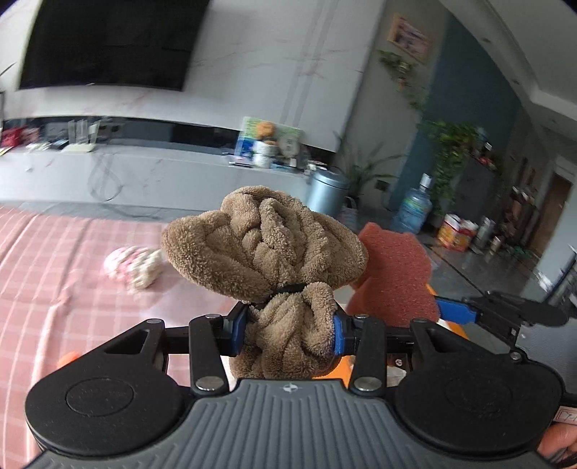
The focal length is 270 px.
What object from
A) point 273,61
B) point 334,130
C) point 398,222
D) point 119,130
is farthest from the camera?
point 398,222

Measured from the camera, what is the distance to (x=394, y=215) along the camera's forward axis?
258.7 centimetres

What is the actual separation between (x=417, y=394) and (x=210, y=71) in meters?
1.783

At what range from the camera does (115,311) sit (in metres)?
0.319

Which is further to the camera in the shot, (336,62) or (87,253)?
(336,62)

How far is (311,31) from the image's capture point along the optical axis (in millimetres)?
1418

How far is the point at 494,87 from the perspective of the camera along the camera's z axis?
2.182 meters

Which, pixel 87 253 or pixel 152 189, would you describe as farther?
pixel 152 189

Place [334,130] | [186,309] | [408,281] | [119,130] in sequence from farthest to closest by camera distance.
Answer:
1. [334,130]
2. [119,130]
3. [186,309]
4. [408,281]

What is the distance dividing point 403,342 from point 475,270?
2.672 meters

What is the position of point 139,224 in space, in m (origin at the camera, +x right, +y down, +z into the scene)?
(-0.330, -0.036, 0.528)

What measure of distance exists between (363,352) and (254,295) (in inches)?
2.60

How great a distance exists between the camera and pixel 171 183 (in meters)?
1.419

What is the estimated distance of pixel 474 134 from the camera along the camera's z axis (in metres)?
2.102

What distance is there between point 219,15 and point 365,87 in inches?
47.68

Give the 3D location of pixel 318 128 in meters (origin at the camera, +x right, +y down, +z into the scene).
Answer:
(0.206, -0.821, 1.837)

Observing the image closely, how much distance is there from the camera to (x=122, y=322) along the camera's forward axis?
0.309 m

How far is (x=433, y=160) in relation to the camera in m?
2.394

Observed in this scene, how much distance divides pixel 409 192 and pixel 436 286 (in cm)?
112.4

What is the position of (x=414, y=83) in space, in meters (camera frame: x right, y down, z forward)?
(1.096, -1.387, 1.891)

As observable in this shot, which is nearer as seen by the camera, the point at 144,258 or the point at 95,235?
the point at 144,258

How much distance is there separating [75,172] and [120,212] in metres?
0.382

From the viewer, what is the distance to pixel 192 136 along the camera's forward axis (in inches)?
61.65
